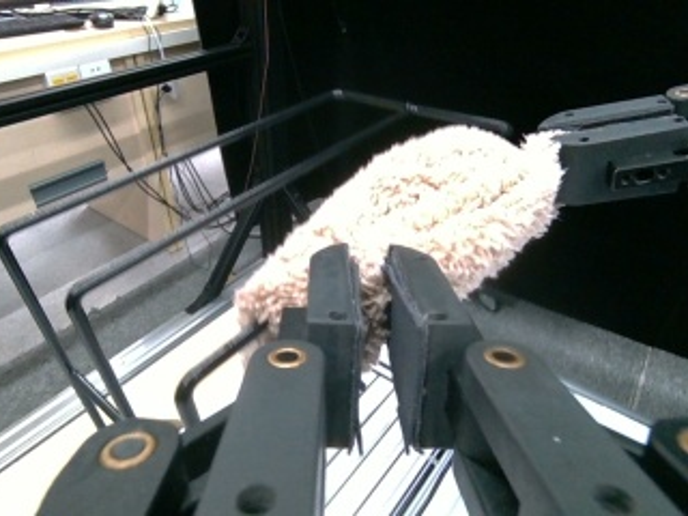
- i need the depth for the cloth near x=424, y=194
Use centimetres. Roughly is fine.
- 14 centimetres.
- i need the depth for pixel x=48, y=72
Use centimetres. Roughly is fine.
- 108 centimetres.
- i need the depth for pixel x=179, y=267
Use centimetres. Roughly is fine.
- 155 centimetres.
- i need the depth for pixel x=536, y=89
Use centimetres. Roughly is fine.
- 103 centimetres.
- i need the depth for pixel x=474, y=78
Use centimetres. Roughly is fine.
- 111 centimetres.
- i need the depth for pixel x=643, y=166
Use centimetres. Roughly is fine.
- 15 centimetres.
